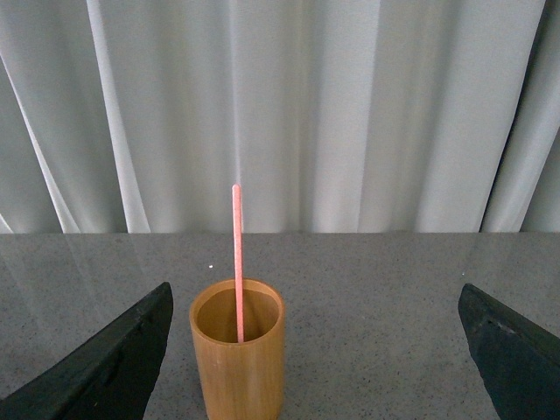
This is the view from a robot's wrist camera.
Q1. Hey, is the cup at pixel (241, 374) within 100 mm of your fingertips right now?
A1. No

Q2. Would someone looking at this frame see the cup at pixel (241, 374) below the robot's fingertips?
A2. Yes

